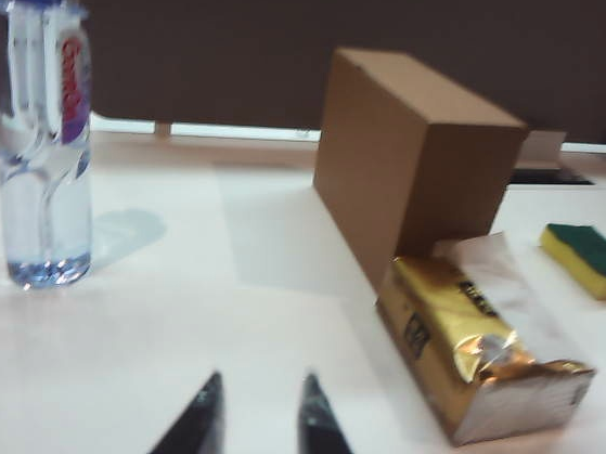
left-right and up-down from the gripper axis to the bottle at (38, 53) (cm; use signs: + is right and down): -17, -1
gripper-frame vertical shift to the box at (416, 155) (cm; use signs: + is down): 8
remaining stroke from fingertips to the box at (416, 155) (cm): 29
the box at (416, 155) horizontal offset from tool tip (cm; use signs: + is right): 9
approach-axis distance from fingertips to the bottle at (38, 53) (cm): 25
